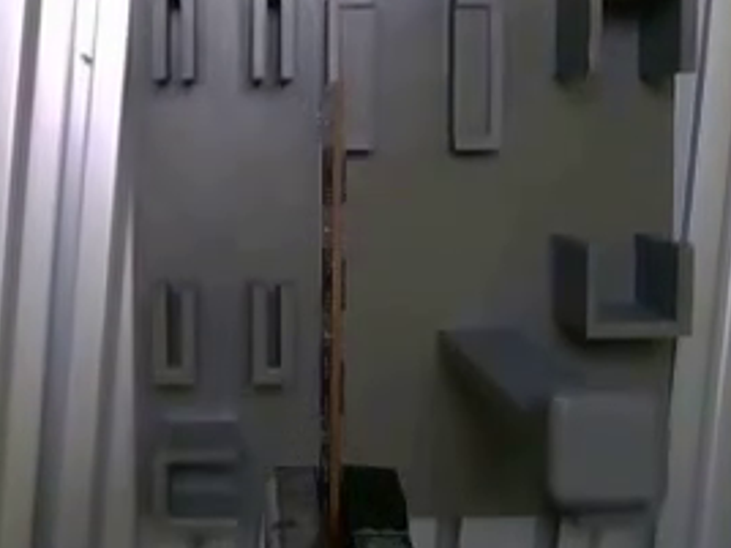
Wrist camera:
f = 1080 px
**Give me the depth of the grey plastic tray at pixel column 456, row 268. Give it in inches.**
16.5 inches

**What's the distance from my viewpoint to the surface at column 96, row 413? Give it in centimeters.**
41.3 centimeters

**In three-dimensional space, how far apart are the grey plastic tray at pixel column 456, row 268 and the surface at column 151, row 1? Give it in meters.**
0.152 meters

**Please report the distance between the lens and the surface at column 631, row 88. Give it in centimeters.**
42.0 centimeters

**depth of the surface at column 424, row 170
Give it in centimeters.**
41.1 centimeters

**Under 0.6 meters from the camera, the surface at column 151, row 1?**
yes

